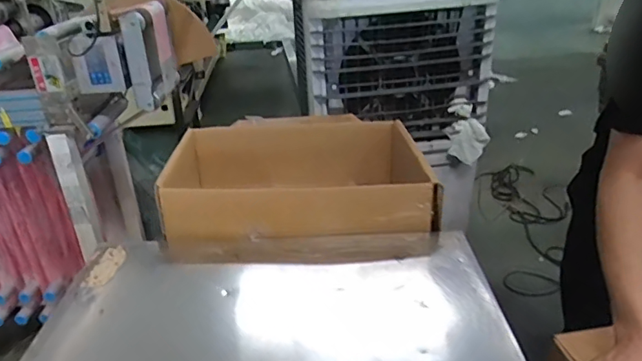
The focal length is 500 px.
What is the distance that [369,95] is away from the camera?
1765 millimetres

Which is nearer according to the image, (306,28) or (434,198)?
(434,198)

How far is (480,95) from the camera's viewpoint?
71.17 inches

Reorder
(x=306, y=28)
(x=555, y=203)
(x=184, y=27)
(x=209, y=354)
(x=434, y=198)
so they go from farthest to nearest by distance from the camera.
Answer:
1. (x=555, y=203)
2. (x=306, y=28)
3. (x=184, y=27)
4. (x=434, y=198)
5. (x=209, y=354)

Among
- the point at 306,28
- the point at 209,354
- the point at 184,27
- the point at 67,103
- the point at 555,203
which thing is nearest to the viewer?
the point at 209,354

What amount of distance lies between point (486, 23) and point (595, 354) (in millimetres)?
1204

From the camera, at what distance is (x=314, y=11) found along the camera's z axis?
157.4 cm

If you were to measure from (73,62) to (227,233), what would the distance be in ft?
1.964

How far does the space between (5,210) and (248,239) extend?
0.922 m

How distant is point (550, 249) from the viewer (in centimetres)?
222.5

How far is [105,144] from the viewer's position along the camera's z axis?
5.067 ft

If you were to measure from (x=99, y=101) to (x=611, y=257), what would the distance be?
130.5 centimetres

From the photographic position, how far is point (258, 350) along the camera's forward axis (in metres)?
0.736

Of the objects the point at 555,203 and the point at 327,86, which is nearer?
the point at 327,86

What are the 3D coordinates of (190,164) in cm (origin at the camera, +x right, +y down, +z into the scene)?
(-33.7, -4.2, 126.2)

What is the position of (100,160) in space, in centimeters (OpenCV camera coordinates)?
(-72.2, -6.5, 159.1)

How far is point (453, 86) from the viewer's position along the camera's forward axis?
1788 millimetres

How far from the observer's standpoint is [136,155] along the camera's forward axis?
1.688m

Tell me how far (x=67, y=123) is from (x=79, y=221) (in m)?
0.278

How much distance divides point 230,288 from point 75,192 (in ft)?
2.234

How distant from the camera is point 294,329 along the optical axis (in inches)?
29.28

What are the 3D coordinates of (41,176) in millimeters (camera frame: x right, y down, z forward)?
(-783, -11, 1356)

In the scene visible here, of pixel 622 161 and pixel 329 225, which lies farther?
pixel 329 225
